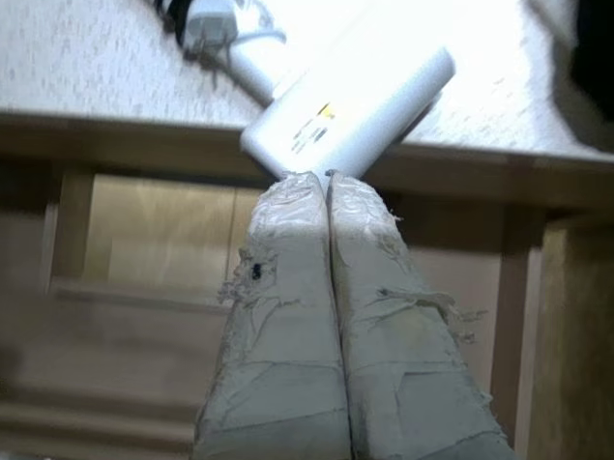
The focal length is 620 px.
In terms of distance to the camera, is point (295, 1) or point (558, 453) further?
point (558, 453)

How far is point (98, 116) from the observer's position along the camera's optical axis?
394 mm

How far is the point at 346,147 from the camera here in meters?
0.333

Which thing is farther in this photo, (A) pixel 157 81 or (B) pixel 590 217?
(B) pixel 590 217

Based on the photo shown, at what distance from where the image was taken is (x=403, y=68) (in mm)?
339

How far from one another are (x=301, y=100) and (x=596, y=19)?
0.175 metres

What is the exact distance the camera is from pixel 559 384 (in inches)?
37.57

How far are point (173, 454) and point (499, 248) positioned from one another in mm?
540

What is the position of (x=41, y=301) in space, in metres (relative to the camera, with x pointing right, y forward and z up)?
(-0.404, 0.915, -0.109)

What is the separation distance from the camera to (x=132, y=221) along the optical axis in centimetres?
95.0

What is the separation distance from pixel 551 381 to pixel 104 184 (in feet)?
2.472

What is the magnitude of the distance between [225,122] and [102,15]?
0.360 feet

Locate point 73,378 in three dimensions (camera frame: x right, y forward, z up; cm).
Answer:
(-35.3, 91.0, -22.2)

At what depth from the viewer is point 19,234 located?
0.921 meters

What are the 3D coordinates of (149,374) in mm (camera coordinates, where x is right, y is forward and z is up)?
(-237, 912, -215)

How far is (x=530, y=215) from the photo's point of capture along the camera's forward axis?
2.708 feet

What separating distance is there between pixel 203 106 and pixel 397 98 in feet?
0.416

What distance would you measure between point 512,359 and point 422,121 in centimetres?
54.5

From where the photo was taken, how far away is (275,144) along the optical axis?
0.328 metres

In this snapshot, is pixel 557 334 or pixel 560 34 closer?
pixel 560 34

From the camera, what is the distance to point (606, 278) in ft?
2.750
